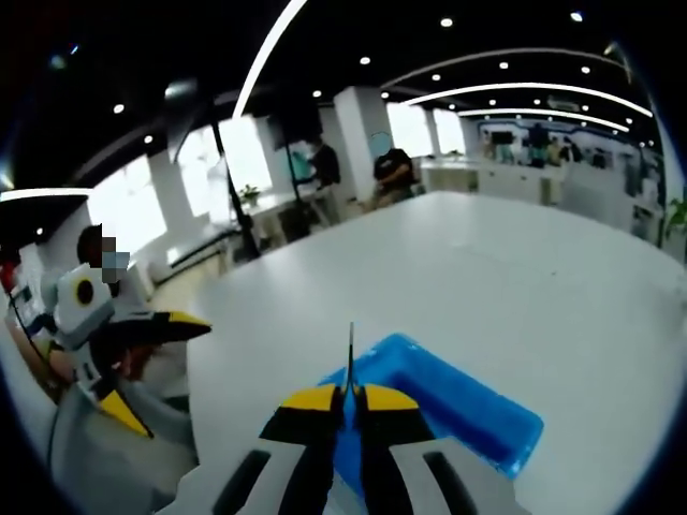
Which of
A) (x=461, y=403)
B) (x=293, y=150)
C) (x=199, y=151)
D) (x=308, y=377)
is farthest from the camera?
(x=199, y=151)

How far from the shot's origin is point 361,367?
0.20 meters

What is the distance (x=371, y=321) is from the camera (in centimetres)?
32.6

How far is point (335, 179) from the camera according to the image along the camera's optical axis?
225.9cm

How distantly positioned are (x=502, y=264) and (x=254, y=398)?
473 mm

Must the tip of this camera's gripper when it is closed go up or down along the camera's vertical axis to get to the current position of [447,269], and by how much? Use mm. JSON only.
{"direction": "up", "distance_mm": 69}

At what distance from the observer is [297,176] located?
177.0 centimetres

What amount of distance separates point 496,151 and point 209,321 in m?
5.35

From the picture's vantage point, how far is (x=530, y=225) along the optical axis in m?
0.50

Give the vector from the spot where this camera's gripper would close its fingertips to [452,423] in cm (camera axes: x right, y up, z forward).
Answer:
(9.3, -7.6, 3.5)

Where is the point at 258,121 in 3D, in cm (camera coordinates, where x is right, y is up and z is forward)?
(-158.1, 271.8, 320.0)

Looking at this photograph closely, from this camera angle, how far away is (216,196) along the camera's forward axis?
744 millimetres

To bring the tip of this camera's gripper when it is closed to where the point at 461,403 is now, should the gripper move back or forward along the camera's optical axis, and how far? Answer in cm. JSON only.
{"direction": "forward", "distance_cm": 3.5}

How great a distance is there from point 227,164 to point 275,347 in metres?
0.62

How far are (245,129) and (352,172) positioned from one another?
2128 millimetres

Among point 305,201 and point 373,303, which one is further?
point 305,201

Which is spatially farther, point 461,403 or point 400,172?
point 400,172

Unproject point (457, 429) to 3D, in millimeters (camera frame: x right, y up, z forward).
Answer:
(101, -142, 153)

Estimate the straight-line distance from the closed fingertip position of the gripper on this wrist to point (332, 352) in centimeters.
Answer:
16.9

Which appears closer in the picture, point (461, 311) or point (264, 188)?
point (461, 311)

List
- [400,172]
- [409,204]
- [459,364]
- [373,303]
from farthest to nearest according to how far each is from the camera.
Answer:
[400,172], [409,204], [373,303], [459,364]

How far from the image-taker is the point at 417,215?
0.75m

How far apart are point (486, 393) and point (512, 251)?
0.40 meters

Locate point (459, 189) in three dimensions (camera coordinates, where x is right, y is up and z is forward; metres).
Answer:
(1.516, 1.126, 2.638)

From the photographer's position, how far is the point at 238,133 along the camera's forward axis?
312.9cm

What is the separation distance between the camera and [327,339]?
31.0cm

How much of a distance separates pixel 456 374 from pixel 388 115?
417.1 centimetres
